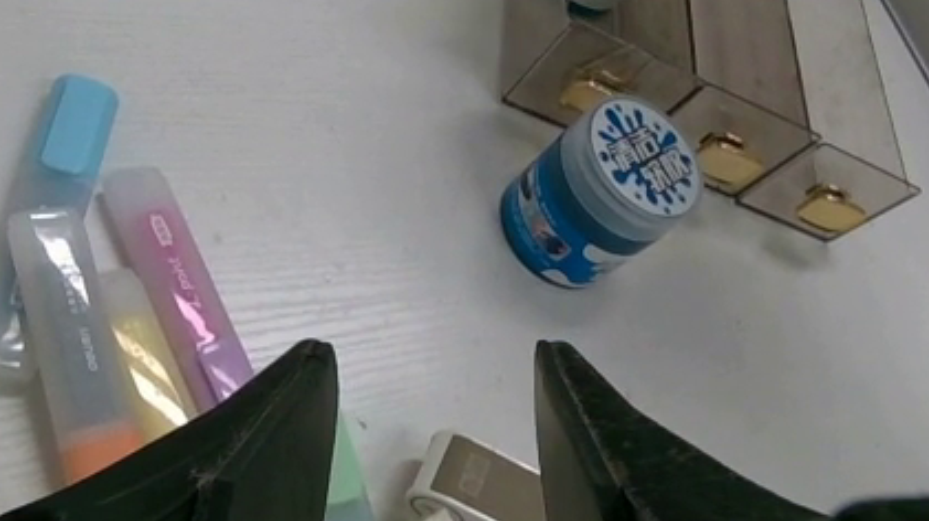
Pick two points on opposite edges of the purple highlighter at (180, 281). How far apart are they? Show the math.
Real span: about 2.0 cm
Endpoints: (151, 295), (205, 270)
Span in pixels = sqrt((205 - 151)^2 + (295 - 270)^2) = 60 px
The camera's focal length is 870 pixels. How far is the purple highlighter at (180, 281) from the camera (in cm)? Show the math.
Distance = focal length * real span / span in pixels = 870 * 2.0 / 60 = 29.0 cm
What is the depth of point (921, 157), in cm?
64.6
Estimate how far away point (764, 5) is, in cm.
62.1
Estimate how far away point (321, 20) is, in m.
0.41
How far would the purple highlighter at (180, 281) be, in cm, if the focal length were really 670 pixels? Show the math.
Distance = focal length * real span / span in pixels = 670 * 2.0 / 60 = 22.3 cm
